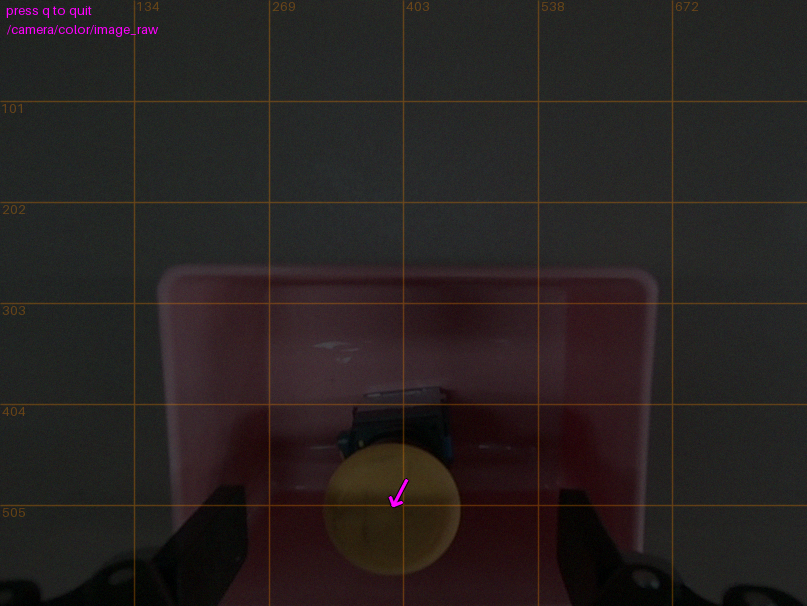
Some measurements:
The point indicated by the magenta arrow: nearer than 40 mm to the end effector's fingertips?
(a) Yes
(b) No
a
